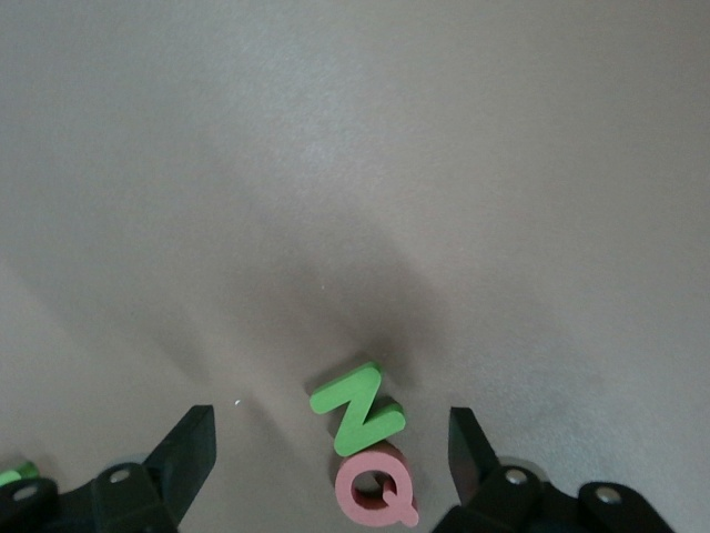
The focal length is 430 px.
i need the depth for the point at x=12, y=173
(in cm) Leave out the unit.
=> 18.0
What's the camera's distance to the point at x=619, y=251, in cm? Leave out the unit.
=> 17.1
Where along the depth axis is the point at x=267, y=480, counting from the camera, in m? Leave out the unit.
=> 0.187
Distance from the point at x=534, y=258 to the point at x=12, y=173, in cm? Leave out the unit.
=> 22.0
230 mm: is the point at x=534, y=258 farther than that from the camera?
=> no
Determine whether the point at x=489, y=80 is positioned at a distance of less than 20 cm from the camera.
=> yes
